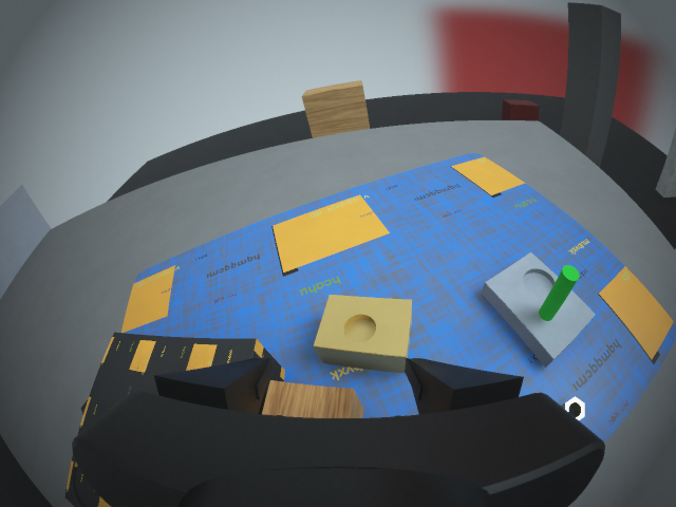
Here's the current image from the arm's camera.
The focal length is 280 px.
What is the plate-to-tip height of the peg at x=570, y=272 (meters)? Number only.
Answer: 0.05
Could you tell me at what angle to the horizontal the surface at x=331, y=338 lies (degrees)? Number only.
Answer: 0
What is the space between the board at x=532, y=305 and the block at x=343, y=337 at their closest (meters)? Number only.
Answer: 0.07
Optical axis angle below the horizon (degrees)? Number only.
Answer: 43
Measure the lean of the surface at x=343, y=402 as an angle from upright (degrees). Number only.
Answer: 90
